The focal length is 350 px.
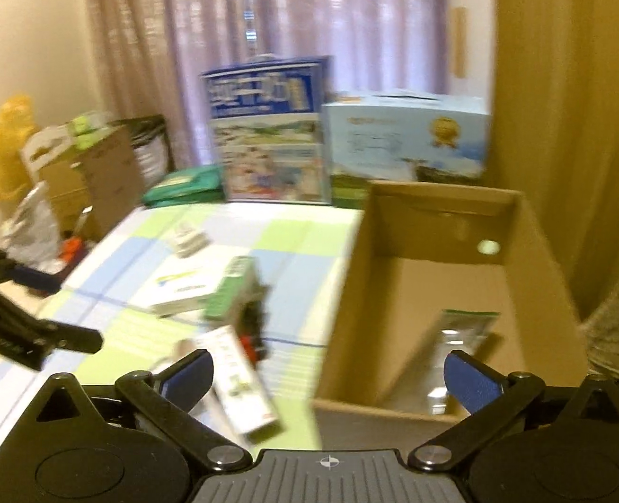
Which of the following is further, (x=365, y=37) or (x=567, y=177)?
(x=365, y=37)

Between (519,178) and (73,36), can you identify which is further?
(73,36)

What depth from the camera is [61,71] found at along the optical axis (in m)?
1.419

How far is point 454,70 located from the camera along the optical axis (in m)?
0.901

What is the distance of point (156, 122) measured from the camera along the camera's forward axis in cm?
156.5

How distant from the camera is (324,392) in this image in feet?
0.834

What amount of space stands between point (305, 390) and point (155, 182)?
5.053 ft

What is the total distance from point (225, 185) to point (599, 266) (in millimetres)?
943

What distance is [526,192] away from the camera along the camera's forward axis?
66.7cm

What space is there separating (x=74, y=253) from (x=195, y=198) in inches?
26.82

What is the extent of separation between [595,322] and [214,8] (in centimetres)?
183.2

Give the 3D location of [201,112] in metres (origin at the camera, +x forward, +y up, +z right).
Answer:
(1.625, 0.693, -0.543)

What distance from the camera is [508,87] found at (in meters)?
0.555

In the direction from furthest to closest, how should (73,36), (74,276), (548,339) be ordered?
(73,36) > (74,276) > (548,339)

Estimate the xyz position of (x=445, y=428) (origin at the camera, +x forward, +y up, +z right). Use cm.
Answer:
(19.9, -11.5, 8.8)

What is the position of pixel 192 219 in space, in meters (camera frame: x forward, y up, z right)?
(0.696, 0.066, -0.238)

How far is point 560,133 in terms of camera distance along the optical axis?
0.567 m

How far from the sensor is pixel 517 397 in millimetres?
69

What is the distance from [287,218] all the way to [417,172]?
24.9 centimetres

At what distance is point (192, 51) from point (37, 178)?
905 millimetres

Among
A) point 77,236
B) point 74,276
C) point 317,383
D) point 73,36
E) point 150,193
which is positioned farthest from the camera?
point 73,36

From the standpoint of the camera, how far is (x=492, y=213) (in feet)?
1.438

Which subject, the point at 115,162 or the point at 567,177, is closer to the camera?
the point at 567,177
